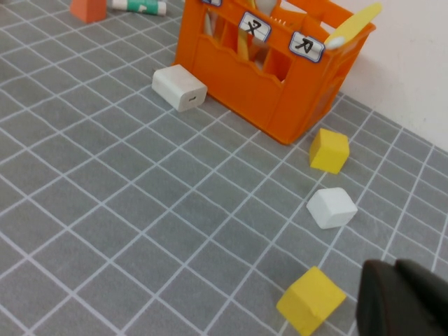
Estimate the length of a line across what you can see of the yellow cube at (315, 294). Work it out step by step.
Physical size ≈ 4.8 cm
Opposite edges: (289, 321), (330, 280)
Size in pixels = √((330 - 289)² + (321 - 280)²) = 58 px
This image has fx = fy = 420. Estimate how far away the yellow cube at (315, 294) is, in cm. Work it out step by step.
Depth = focal length × physical size / size in pixels = 420 × 4.8 / 58 = 34.8 cm
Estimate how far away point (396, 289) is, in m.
0.097
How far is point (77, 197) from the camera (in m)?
0.386
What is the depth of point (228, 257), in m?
0.382
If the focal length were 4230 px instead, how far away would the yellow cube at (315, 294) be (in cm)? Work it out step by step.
Depth = focal length × physical size / size in pixels = 4230 × 4.8 / 58 = 350.1 cm
